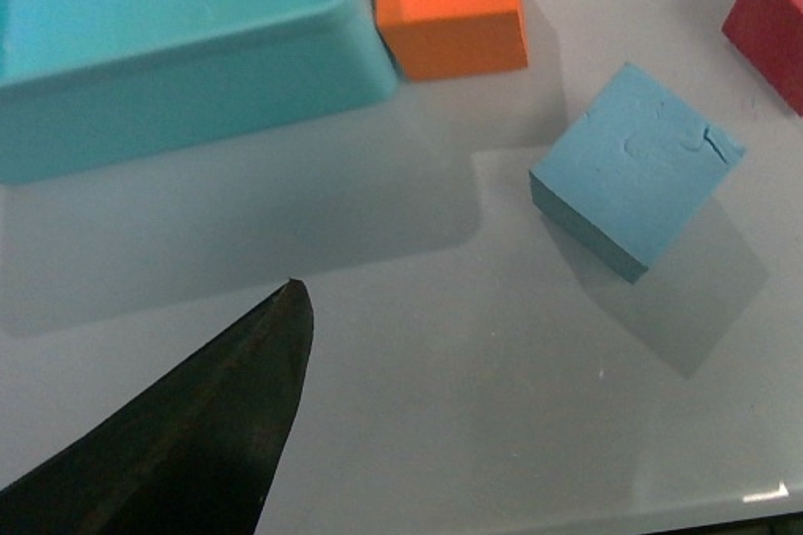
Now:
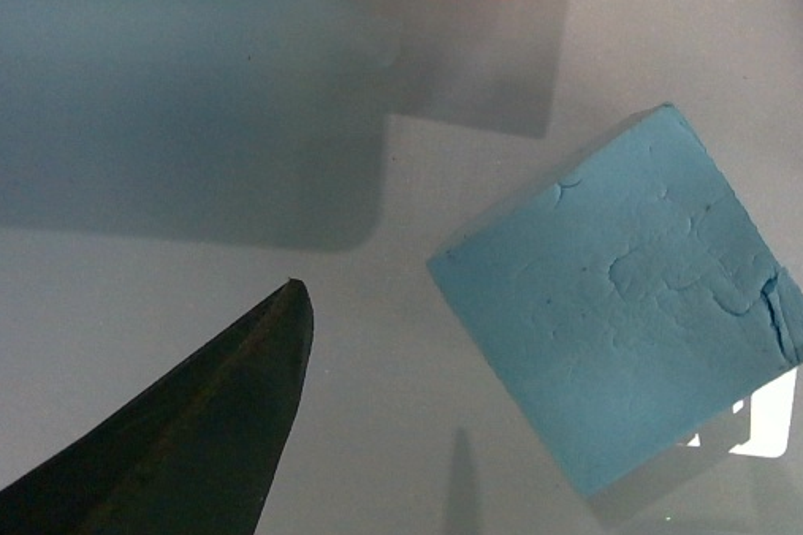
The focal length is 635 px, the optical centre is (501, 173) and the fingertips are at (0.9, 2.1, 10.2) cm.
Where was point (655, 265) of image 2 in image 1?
[646, 138]
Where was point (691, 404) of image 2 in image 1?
[688, 200]
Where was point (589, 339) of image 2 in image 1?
[625, 183]
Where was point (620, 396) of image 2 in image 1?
[650, 206]
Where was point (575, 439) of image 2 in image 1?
[634, 236]
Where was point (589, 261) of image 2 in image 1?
[613, 145]
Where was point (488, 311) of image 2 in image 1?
[569, 184]
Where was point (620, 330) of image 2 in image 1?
[639, 174]
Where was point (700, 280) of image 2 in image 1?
[671, 139]
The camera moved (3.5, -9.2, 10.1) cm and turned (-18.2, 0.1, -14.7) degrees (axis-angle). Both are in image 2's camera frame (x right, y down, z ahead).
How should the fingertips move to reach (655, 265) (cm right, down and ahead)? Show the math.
Same point in image 1: (646, 138)
Lens distortion: small
Without the rotation = (646, 138) rotated by (18.2, -0.1, 14.7) degrees = (685, -31)
Disparity in y = -31 - 265 = -296 px
Pixels from centre = -31 - 173 = -204 px
Depth = (focal length × move down - pixels from centre × move ahead) / disparity = (635 × (-9.2) - (-204) × 10.1) / (-296) = (-5842 - (-2060.4)) / (-296) = -3781.6 / (-296) = 12.8 cm
Right of the camera = (x - centre x) × depth / focal length = (655 - 501) × 12.8 / 635 = 3.1 cm
Down from the camera = (y - centre y) × depth / focal length = (265 - 173) × 12.8 / 635 = 1.9 cm
Offset = (right, down, depth) - fingertips = (3.1, 1.9, 12.8) - (0.9, 2.1, 10.2) = (2.2, -0.2, 2.6) cm
Would the fingertips close on that exact spot? no
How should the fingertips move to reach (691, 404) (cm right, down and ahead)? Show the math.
Same point in image 1: (688, 200)
Lens distortion: small
Without the rotation = (688, 200) rotated by (18.2, -0.1, 14.7) degrees = (705, 45)
Disparity in y = 45 - 404 = -359 px
Pixels from centre = 45 - 173 = -128 px
Depth = (focal length × move down - pixels from centre × move ahead) / disparity = (635 × (-9.2) - (-128) × 10.1) / (-359) = (-5842 - (-1292.8)) / (-359) = -4549.2 / (-359) = 12.7 cm
Right of the camera = (x - centre x) × depth / focal length = (691 - 501) × 12.7 / 635 = 3.8 cm
Down from the camera = (y - centre y) × depth / focal length = (404 - 173) × 12.7 / 635 = 4.6 cm
Offset = (right, down, depth) - fingertips = (3.8, 4.6, 12.7) - (0.9, 2.1, 10.2) = (2.9, 2.5, 2.5) cm
Would the fingertips close on that exact spot? no
